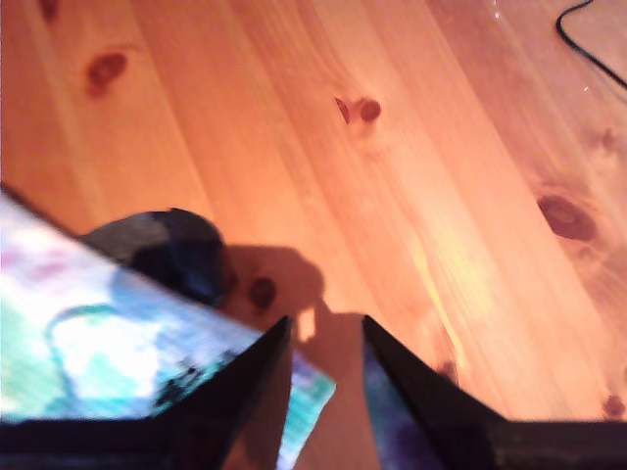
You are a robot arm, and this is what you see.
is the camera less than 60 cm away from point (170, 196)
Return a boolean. true
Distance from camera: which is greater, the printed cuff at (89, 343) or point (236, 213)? point (236, 213)
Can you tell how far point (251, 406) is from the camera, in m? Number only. 0.084
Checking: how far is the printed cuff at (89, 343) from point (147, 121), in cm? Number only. 12.2
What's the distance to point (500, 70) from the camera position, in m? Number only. 0.310
